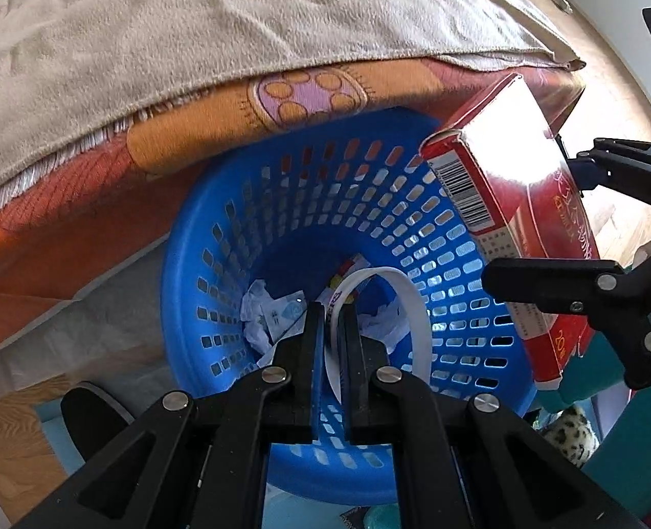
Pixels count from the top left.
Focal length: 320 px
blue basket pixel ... [205, 268]
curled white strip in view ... yes
